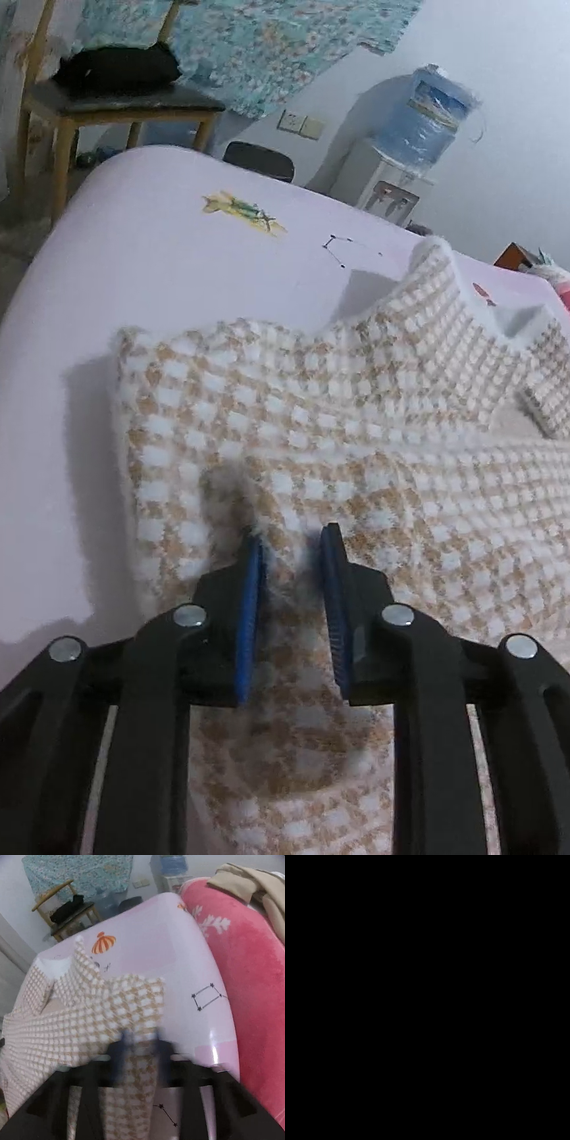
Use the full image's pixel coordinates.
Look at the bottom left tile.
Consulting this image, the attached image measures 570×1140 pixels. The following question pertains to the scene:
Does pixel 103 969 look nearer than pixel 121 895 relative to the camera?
Yes

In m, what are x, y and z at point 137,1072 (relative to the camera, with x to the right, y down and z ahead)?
(-0.004, 0.066, 0.106)

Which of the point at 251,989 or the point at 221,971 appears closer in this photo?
the point at 251,989

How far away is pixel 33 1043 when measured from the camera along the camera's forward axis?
0.17 m

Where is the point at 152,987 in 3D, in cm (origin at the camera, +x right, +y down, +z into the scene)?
(1.1, -1.1, 14.4)

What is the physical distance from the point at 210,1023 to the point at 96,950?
24.5 cm

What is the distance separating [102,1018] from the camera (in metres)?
0.14

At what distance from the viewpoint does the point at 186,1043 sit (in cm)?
11.3

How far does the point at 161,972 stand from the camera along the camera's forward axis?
161 millimetres

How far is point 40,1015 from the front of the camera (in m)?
0.20

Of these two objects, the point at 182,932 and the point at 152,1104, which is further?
the point at 182,932

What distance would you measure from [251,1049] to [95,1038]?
159 mm

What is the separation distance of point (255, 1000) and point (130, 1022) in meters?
0.13

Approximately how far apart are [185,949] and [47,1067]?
0.845ft

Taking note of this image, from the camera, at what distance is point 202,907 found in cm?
18.5

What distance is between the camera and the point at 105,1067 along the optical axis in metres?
0.07

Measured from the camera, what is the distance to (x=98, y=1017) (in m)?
0.14
